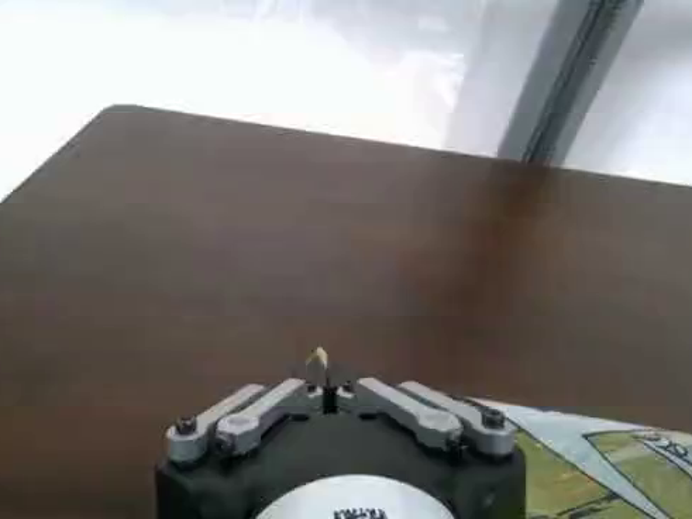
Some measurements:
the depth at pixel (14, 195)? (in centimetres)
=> Pixel (14, 195) sits about 33.2 centimetres away.
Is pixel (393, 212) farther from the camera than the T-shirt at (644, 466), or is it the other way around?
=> Pixel (393, 212) is farther.
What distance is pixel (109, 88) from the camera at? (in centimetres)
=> That's 60.2 centimetres.
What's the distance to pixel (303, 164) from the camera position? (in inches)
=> Maybe 17.2 inches.
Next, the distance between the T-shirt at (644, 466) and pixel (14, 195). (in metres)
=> Roughly 0.430 metres in a straight line.
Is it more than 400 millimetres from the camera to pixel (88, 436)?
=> No.
